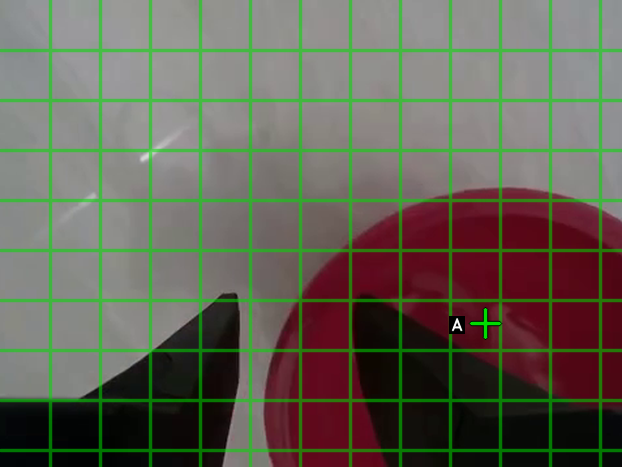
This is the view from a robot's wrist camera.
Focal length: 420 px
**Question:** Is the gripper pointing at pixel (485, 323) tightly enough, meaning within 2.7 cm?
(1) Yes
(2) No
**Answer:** 2

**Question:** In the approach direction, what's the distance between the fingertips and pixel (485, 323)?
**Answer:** 1.4 cm

